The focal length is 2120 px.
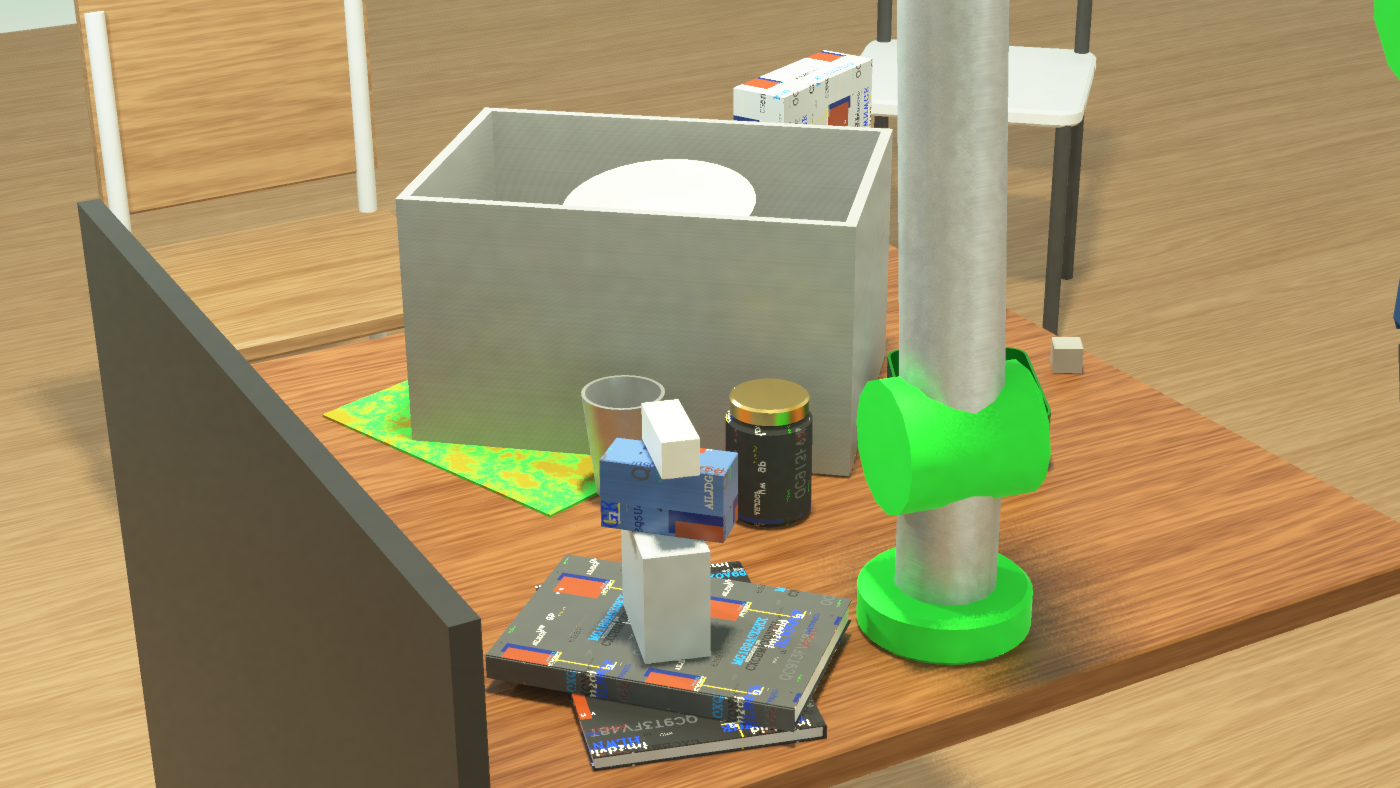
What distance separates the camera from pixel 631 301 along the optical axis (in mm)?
1738

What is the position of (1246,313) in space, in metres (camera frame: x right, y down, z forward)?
(1.044, -0.154, 4.057)

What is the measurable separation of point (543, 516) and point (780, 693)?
35.9 cm

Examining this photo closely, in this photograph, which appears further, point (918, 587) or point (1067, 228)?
point (1067, 228)

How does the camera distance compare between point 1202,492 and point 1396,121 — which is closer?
point 1202,492

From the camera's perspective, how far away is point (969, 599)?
1508 mm

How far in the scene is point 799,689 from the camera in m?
1.419

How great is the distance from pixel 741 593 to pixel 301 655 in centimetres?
31.7

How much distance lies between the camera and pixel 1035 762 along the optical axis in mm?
2701

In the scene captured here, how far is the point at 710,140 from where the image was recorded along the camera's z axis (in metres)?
1.934

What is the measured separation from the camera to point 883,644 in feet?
4.968

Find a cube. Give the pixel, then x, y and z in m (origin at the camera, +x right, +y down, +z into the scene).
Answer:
(1066, 355), at (0.337, -0.035, 1.951)

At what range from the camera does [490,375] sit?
1792 mm

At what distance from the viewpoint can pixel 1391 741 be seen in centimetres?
273.9

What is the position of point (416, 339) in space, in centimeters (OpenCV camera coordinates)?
(-23.9, -4.6, 179.1)

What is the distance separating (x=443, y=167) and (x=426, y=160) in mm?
3149

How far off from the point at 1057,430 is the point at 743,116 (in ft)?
1.470

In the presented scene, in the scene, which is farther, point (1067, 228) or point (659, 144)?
point (1067, 228)
